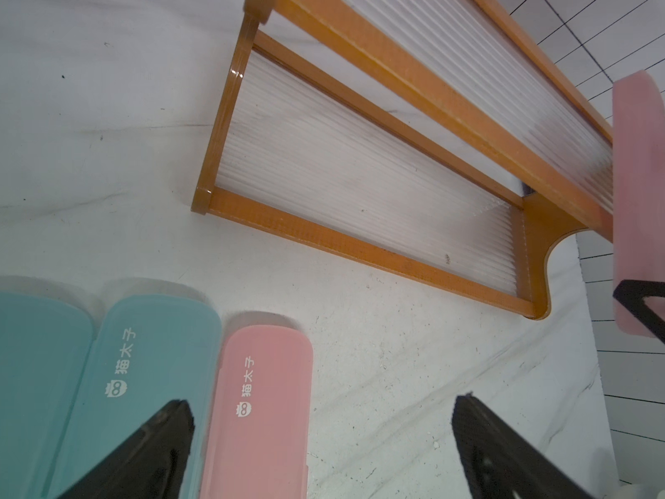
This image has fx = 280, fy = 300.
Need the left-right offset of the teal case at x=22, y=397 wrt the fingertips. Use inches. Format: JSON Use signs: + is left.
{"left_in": 6.1}
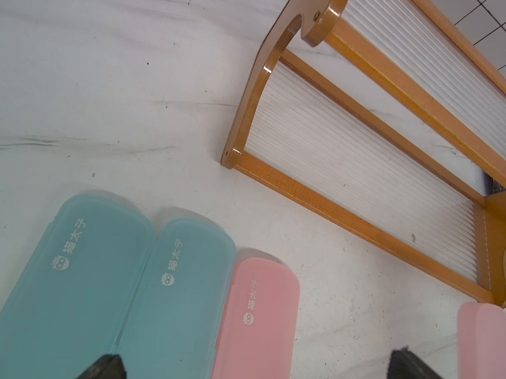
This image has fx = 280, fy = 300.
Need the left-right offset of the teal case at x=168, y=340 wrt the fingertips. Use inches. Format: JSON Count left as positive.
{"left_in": 2.4}
